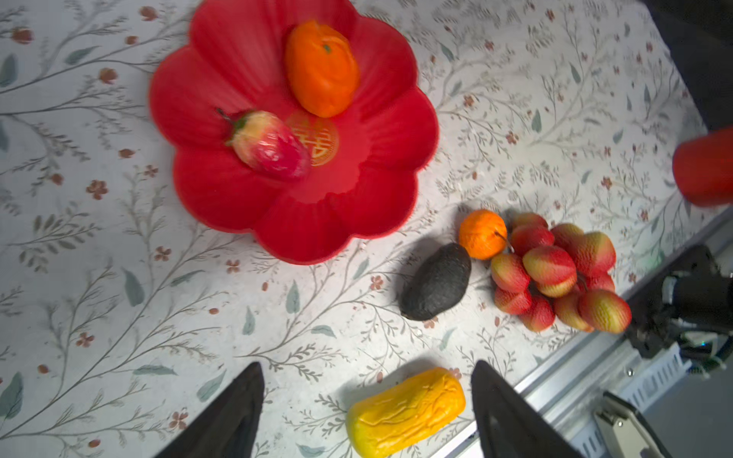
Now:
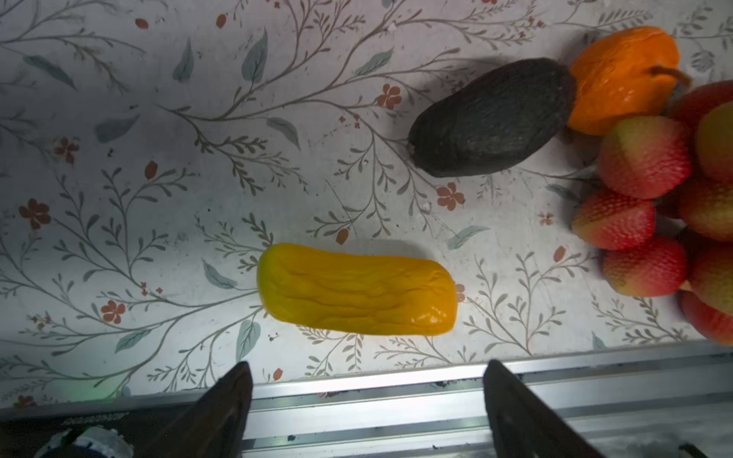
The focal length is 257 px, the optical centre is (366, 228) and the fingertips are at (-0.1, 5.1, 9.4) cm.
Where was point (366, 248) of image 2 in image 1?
[396, 377]
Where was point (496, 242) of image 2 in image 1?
[463, 332]
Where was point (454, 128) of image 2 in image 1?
[425, 303]
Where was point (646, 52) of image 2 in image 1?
[489, 226]
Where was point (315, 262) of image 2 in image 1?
[378, 408]
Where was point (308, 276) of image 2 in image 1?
[380, 422]
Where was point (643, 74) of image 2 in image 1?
[492, 236]
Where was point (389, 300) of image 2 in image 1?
[431, 410]
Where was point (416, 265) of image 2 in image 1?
[432, 377]
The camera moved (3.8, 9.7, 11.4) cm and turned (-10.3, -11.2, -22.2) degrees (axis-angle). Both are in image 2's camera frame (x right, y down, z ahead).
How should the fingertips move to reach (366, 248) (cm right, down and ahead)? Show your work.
In image 1: (396, 377)
Lens distortion: small, but non-square pixels can throw off triangulation
Depth by eye ≈ 17.8 cm
Right of the camera = (x - centre x) · depth / focal length = (366 - 366) · 17.8 / 257 = 0.0 cm
Down from the camera = (y - centre y) · depth / focal length = (248 - 228) · 17.8 / 257 = 1.4 cm
From the fingertips = (right, down, depth) - fingertips = (0.0, 1.4, 17.8) - (-0.1, 5.1, 9.4) = (0.1, -3.7, 8.4) cm
Would the fingertips close on that exact spot? no
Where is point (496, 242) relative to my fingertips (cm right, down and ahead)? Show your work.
In image 1: (463, 332)
Lens distortion: small, but non-square pixels can throw off triangulation
Depth by eye ≈ 18.0 cm
Right of the camera = (x - centre x) · depth / focal length = (496 - 366) · 18.0 / 257 = 9.1 cm
Down from the camera = (y - centre y) · depth / focal length = (242 - 228) · 18.0 / 257 = 1.0 cm
From the fingertips = (right, down, depth) - fingertips = (9.1, 1.0, 18.0) - (-0.1, 5.1, 9.4) = (9.2, -4.1, 8.6) cm
Would the fingertips close on that exact spot? no
